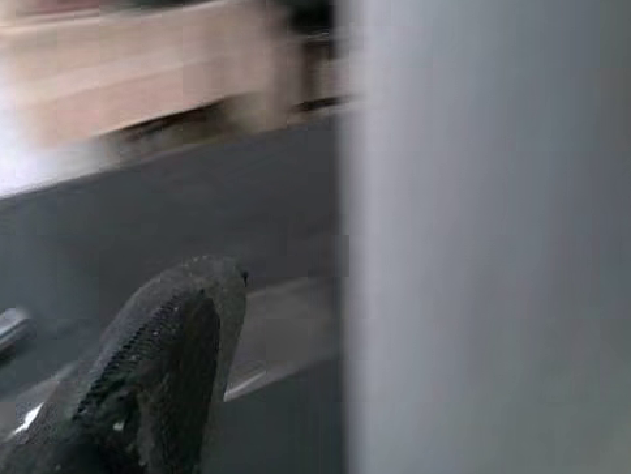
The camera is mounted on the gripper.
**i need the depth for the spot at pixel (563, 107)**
5.9 centimeters

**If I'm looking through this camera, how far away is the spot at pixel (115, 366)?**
6.9 centimeters

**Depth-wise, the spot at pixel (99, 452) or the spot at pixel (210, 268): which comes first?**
the spot at pixel (99, 452)

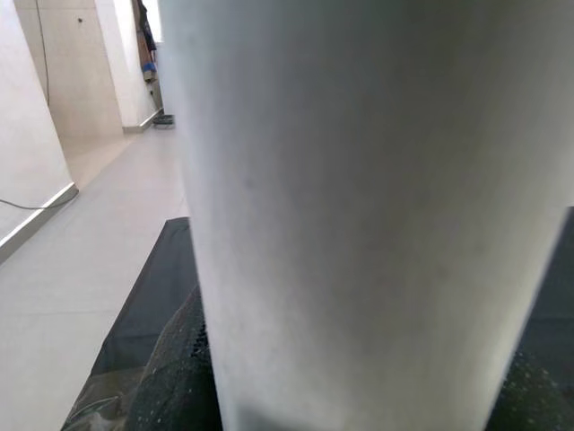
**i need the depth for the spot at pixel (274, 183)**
4.9 centimeters

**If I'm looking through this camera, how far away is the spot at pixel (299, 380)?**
6.0 centimeters

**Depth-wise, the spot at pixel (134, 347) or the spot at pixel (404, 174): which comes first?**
the spot at pixel (404, 174)

